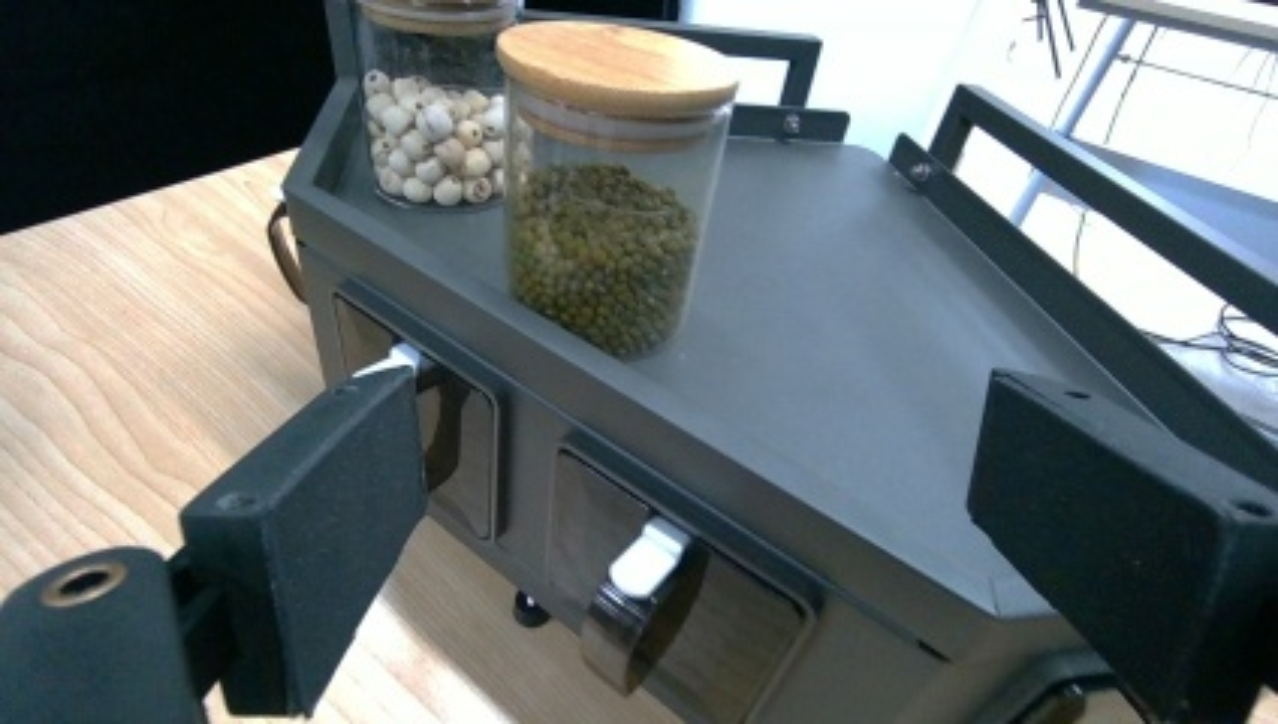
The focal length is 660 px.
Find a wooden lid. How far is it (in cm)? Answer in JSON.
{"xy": [613, 67], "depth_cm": 16.4}
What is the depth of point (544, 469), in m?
0.211
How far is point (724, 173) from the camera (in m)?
0.336
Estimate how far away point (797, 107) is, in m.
0.368
